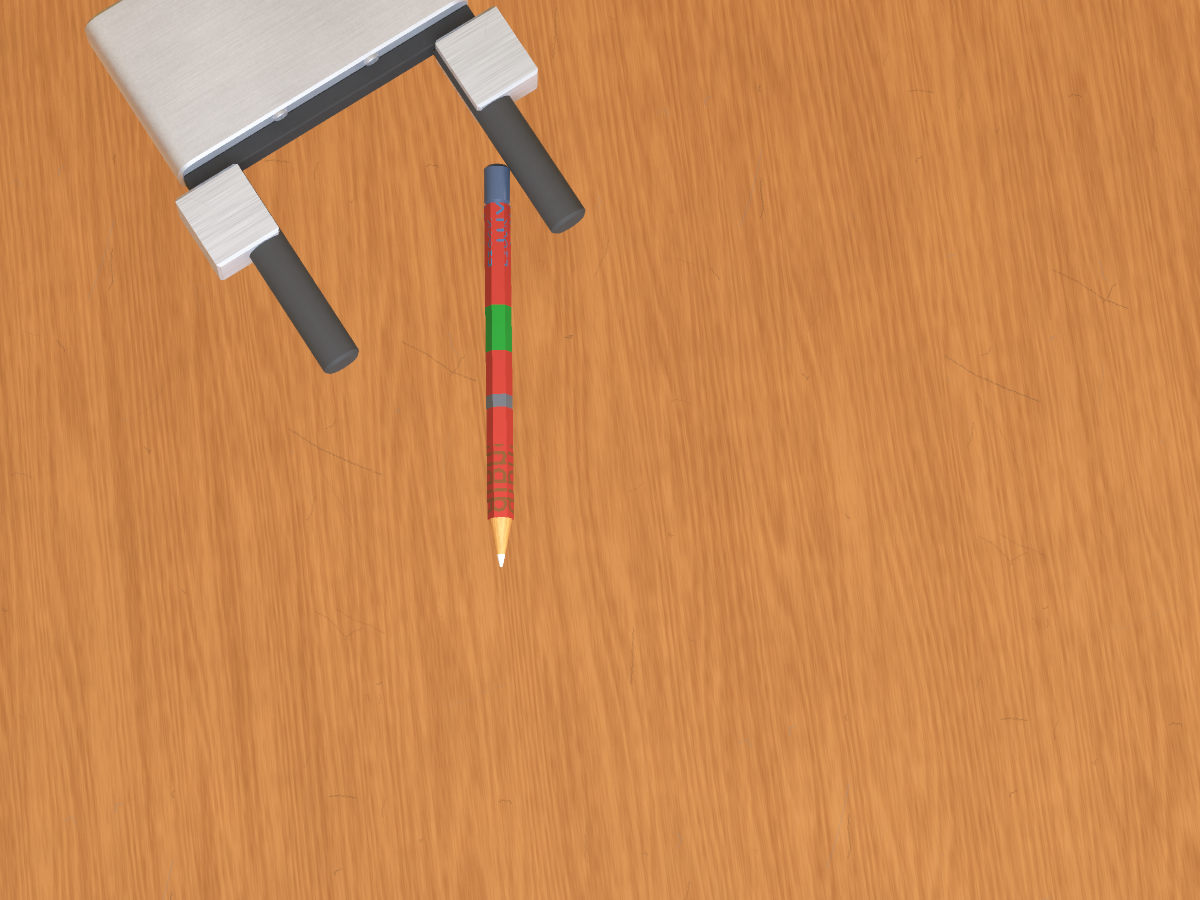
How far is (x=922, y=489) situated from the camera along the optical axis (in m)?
2.348

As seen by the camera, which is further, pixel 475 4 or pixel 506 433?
pixel 475 4

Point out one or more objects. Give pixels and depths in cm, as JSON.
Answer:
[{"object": "pencil", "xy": [498, 354], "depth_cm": 132.9}]

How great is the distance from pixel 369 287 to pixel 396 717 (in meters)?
0.247

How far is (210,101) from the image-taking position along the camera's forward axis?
4.383 ft

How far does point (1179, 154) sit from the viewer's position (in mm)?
2404

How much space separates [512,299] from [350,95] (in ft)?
3.386

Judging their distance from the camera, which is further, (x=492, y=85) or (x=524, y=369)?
(x=524, y=369)

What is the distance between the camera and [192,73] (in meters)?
1.338

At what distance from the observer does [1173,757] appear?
2.307 metres

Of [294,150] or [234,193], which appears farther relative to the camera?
[294,150]

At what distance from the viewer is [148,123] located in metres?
1.338

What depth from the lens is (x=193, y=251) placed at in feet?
7.817

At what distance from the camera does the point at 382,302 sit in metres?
2.375

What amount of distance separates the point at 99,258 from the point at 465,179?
21.1 cm

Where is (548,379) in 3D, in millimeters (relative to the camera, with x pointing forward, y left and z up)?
(2363, 29, 39)

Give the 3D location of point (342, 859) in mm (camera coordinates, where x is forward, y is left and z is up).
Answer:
(2287, 139, -221)

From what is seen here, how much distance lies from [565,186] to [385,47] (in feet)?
0.237
